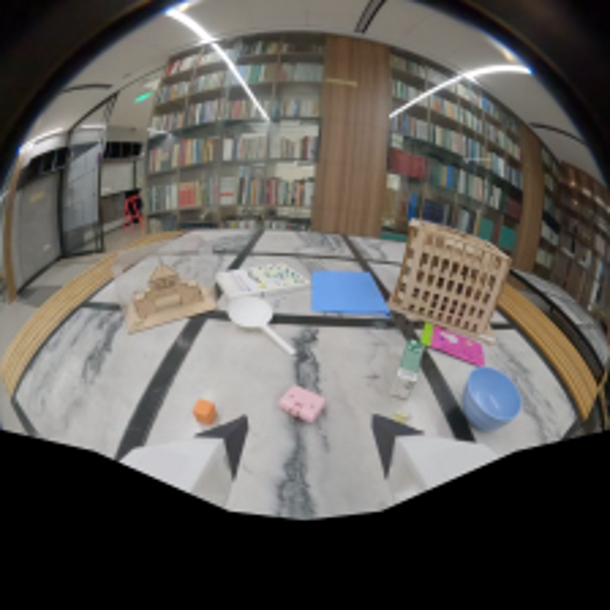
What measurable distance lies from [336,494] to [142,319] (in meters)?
0.634

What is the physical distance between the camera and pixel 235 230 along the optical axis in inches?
62.16

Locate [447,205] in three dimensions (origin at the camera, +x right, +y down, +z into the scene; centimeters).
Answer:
(157.9, -112.0, 210.8)

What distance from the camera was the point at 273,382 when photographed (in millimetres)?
432

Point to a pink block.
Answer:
(303,404)

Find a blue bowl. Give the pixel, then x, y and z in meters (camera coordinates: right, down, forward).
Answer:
(491, 398), at (0.409, 0.203, 0.368)

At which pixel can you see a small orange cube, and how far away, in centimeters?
(205, 409), 32.6 centimeters

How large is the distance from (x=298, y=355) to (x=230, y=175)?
7.186ft

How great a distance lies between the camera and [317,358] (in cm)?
50.6

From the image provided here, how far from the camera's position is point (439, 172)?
1919 millimetres

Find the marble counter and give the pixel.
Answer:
[83, 374]

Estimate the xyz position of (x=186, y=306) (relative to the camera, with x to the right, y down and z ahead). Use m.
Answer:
(-0.351, -0.001, 0.645)

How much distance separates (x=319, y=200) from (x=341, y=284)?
5.287 ft

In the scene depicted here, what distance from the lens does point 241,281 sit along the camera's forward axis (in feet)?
2.533

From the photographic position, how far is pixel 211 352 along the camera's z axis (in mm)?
490

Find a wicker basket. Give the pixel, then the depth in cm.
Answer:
(450, 279), 59.5 cm

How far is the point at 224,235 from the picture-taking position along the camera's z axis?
4.709 ft

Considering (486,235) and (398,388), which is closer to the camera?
(398,388)

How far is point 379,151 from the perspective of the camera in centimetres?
189.1

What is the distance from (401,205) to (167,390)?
8.212 feet

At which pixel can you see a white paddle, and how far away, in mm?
[254,317], 595 mm

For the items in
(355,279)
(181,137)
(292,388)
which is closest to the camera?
(292,388)

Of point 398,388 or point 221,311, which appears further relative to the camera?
point 221,311
